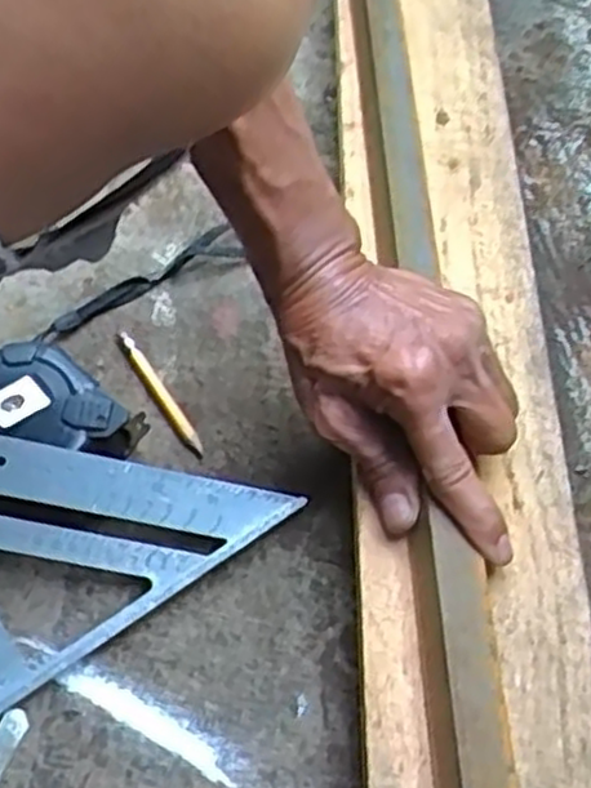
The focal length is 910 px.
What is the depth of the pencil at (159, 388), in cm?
49.5
